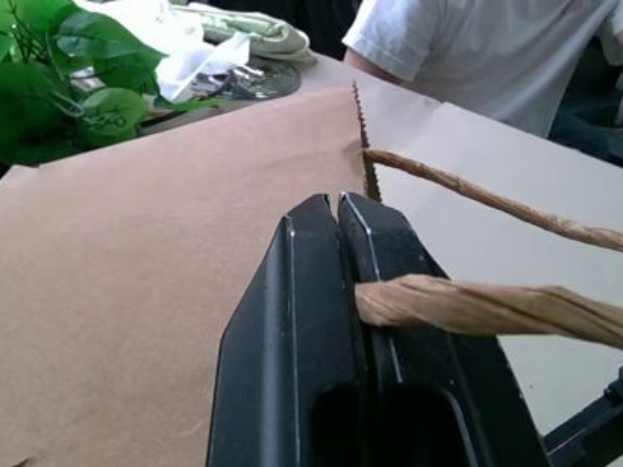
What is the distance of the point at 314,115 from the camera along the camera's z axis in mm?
158

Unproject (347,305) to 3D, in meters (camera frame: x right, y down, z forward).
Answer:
(0.004, 0.008, 0.065)

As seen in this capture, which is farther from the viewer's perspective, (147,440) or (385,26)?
(385,26)

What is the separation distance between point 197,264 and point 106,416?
3.7 cm

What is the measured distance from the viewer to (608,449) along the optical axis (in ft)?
0.61

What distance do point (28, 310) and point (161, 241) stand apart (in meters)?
0.04

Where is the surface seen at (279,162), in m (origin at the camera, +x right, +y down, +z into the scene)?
(-0.008, -0.018, 0.147)

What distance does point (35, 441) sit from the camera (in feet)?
0.39

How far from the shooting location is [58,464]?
0.12 m

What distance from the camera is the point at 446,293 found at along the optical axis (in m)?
0.06

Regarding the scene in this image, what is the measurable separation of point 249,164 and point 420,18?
74.5 centimetres

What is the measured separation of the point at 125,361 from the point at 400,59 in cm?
76.8

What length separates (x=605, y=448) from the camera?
0.19 meters

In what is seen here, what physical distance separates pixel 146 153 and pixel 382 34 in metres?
0.70

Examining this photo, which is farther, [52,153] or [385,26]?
[385,26]

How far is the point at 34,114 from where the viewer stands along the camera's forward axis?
0.36 m

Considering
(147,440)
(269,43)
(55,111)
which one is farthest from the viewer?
(269,43)

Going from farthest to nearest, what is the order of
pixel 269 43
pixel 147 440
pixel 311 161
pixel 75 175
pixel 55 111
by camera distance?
pixel 269 43 > pixel 55 111 > pixel 75 175 > pixel 311 161 > pixel 147 440

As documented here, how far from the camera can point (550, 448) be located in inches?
7.44

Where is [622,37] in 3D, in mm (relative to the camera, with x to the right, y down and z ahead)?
(455, -288, 853)

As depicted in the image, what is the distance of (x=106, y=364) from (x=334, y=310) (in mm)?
80

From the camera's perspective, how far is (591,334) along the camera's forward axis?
0.06 m

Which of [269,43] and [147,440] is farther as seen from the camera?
[269,43]
